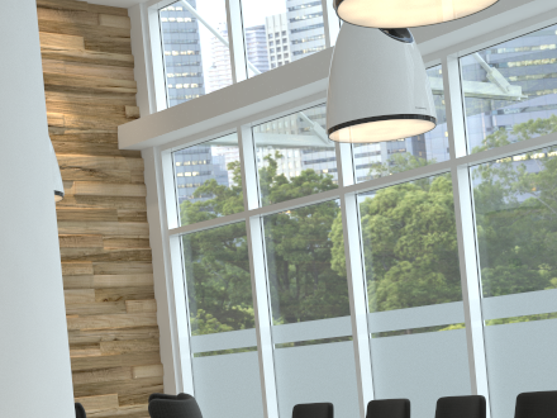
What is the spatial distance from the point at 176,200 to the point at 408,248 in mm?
3994

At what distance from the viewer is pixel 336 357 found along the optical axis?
499 inches

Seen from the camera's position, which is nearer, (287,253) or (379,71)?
(379,71)

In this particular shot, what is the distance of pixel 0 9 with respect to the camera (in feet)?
13.5

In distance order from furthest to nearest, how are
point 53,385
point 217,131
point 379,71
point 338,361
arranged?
point 217,131
point 338,361
point 379,71
point 53,385

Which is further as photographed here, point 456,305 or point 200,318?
point 200,318

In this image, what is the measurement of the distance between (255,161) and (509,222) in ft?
12.6

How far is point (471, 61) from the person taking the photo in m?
11.4

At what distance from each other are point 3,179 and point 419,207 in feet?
26.9

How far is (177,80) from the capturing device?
14864 millimetres

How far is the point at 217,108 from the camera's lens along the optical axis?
13.5 meters

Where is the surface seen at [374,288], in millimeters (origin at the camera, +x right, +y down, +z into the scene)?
(1047, 863, 12292)

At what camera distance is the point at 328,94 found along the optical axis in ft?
29.5

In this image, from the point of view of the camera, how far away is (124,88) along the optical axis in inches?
590

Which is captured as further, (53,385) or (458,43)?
(458,43)

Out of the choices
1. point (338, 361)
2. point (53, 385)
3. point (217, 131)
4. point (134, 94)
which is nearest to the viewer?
point (53, 385)

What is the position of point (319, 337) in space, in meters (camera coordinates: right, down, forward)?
(0.47, 1.47, 12.88)

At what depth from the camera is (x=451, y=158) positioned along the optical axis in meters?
11.3

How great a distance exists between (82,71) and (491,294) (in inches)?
251

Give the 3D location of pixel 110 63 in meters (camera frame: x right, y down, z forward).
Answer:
(-2.16, -1.84, 14.93)

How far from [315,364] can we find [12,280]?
30.2 feet

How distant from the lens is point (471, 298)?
11.1 metres

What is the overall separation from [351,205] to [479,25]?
2.60 meters
